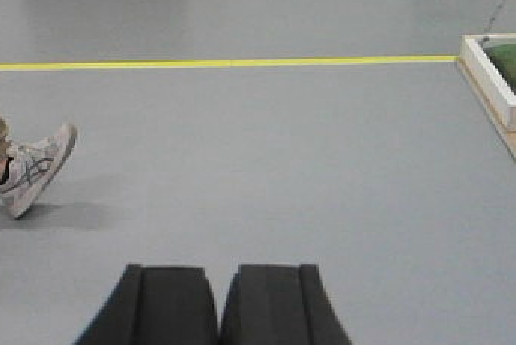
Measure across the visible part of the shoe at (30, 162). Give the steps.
True size ≈ 12.5 cm
Edges: (9, 146), (52, 178)
Size in the image = sqrt((52 - 9)^2 + (178 - 146)^2) = 54 px
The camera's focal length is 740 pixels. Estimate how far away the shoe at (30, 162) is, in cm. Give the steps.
Depth = focal length * true size / size in the image = 740 * 12.5 / 54 = 171.3 cm
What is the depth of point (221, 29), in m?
2.878
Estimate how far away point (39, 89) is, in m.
2.460
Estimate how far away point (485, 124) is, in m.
2.092
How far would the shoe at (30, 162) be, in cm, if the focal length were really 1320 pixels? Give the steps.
Depth = focal length * true size / size in the image = 1320 * 12.5 / 54 = 305.6 cm
